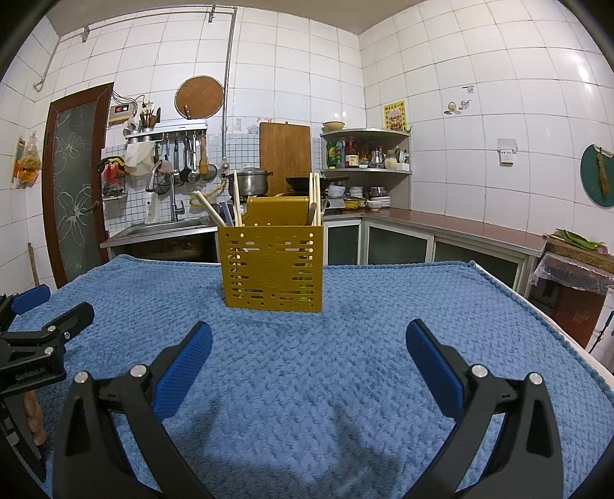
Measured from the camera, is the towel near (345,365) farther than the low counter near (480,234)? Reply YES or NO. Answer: NO
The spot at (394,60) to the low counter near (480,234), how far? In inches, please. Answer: Somewhere around 70.4 inches.
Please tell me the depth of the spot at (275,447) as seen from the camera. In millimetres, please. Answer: I'd estimate 135 millimetres.
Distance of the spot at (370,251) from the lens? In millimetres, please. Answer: 1494 millimetres.
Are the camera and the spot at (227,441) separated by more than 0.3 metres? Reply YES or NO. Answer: NO
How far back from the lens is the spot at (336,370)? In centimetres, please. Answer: I'd estimate 22.4 centimetres.
